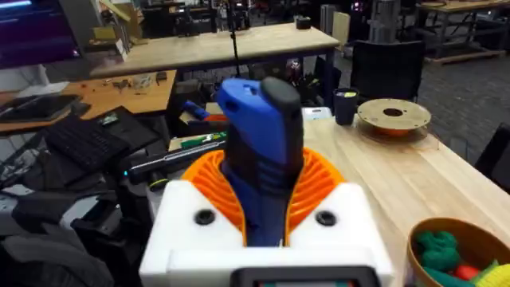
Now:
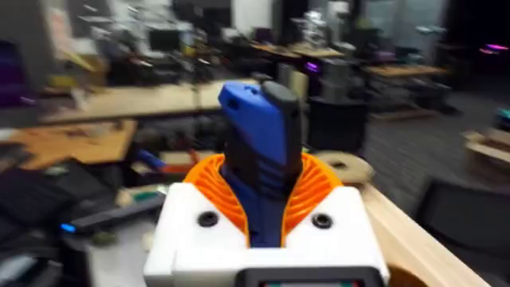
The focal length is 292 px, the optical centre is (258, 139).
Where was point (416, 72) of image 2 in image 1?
[483, 4]
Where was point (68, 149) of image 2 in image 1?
[118, 100]
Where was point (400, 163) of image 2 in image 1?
[455, 110]
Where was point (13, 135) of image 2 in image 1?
[67, 87]
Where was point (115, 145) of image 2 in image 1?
[158, 95]
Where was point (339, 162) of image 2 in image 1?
[389, 108]
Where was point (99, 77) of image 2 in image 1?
[137, 28]
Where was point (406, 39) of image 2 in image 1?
out of view
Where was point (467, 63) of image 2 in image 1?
out of view
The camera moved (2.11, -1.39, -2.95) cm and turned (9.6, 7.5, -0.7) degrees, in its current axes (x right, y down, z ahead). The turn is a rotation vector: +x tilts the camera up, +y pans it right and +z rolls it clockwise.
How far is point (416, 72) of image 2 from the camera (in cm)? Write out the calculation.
In image 1: (483, 4)
Lens distortion: small
Without the rotation = (483, 4) rotated by (-9.6, -7.5, 0.7) degrees = (418, 70)
Shift in x = 418 - 416 = 2 px, too small to triangulate
Depth: about 384.1 cm
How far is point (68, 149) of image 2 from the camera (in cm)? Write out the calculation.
In image 1: (118, 100)
Lens distortion: small
Without the rotation = (118, 100) rotated by (-9.6, -7.5, 0.7) degrees = (69, 146)
Shift in y = 146 - 149 = -3 px, too small to triangulate
Depth: about 118.7 cm
